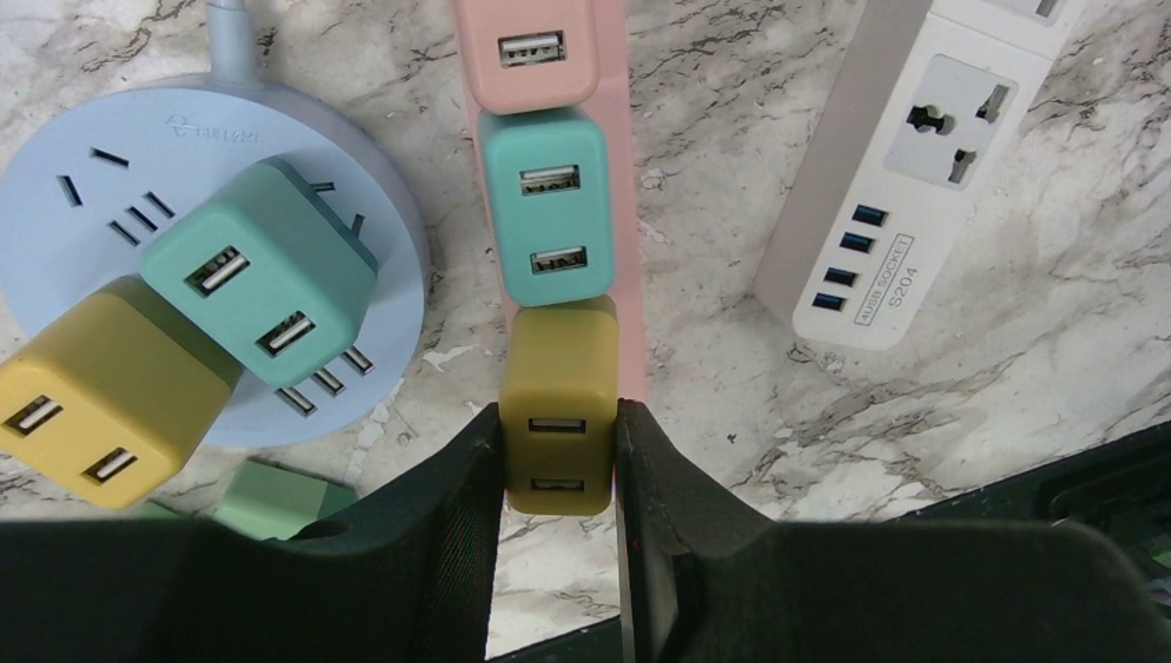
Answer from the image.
Input: Measuring each object's horizontal distance from the right edge of the image, which is closer, the yellow plug at (119,380) or the pink power strip?
Output: the pink power strip
Input: Once the picture is given a quarter turn to the left, is the pink power strip positioned lower or higher than the yellow plug at (119,380)?
Output: higher
